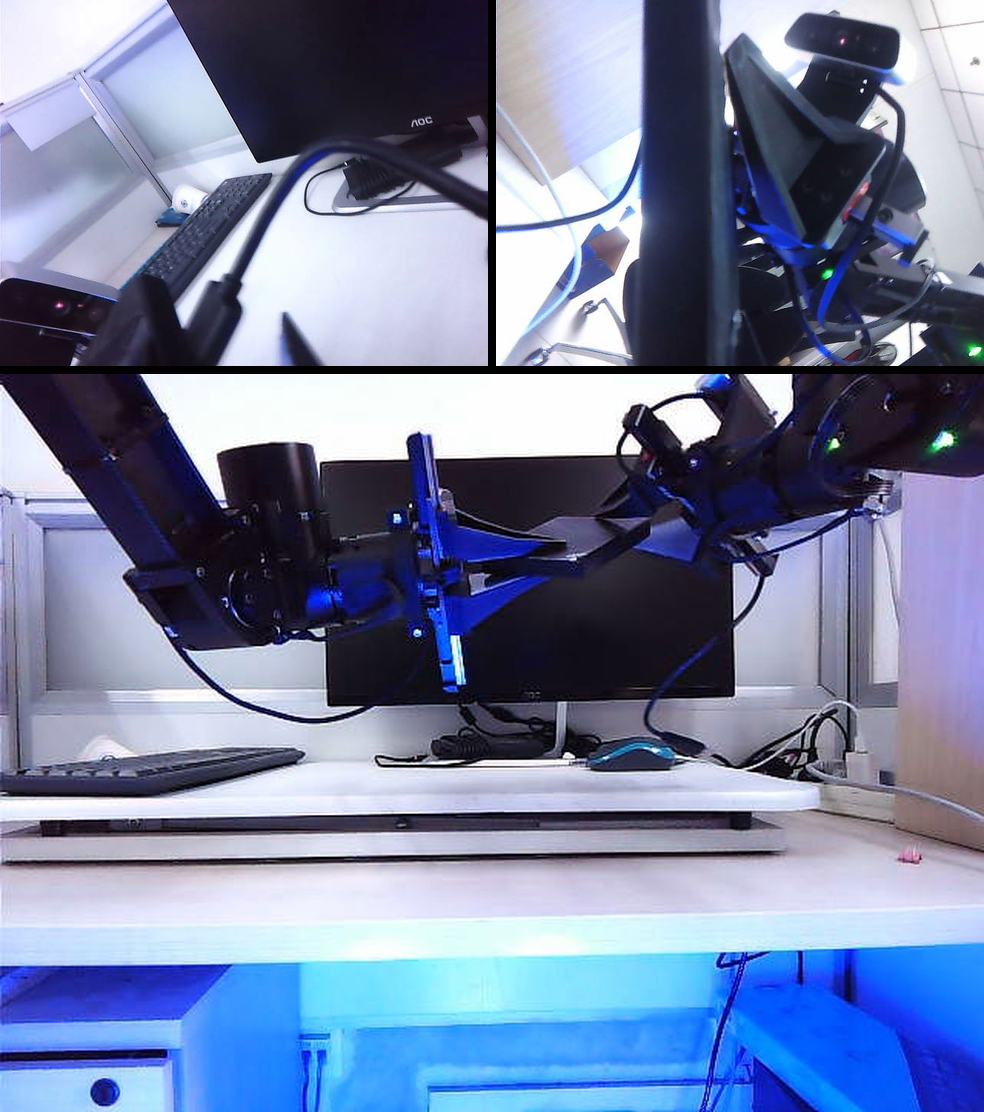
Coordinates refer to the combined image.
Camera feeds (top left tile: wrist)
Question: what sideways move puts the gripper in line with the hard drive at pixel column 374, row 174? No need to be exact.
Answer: 7 inches to the right

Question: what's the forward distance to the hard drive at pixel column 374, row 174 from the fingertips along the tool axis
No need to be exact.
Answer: ~14 inches

